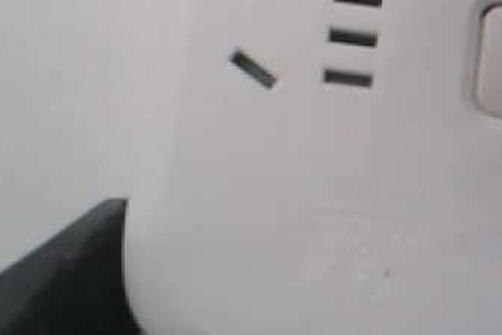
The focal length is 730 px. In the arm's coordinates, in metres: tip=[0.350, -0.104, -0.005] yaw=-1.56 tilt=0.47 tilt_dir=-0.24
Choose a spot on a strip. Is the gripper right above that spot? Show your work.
Strip: at (373, 208)
Where the gripper would land: (365, 278)
Error right in the picture ~ -0.001 m
Error up in the picture ~ 0.013 m
Picture right, in the arm's axes = (cos(yaw), sin(yaw)) = (cos(-1.56), sin(-1.56)) = (0.011, -1.000)
Picture up, in the arm's axes = (-sin(yaw), cos(yaw)) = (1.000, 0.011)
Move = error right * picture right + error up * picture up = -0.001 * (0.011, -1.000) + 0.013 * (1.000, 0.011) = (0.013, 0.001) m
Goal = tip + move = (0.350, -0.104) + (0.013, 0.001) = (0.363, -0.103) m
Distance to move = sqrt(0.013**2 + 0.001**2) = 0.013 m
Lined up (within 0.02 m)? 0.013 < 0.02, so yes
